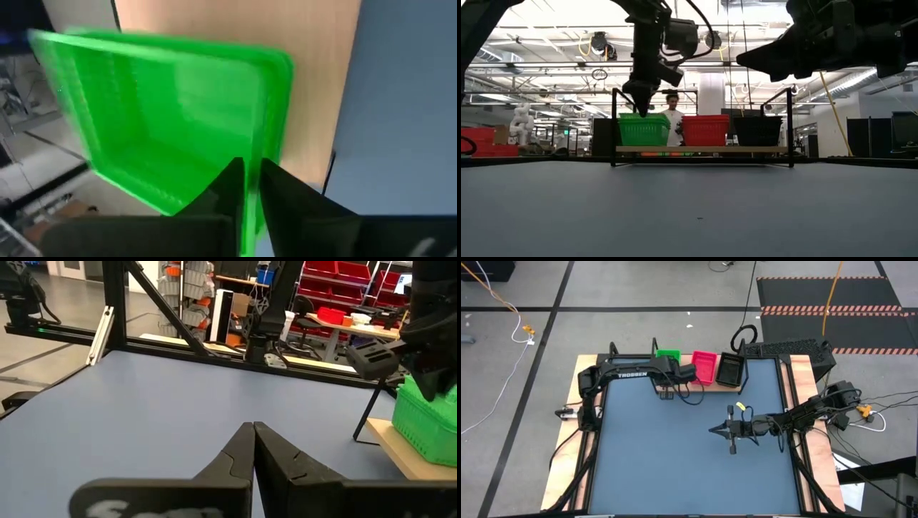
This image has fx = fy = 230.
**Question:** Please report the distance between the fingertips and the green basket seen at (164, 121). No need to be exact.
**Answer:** It's 12 centimeters.

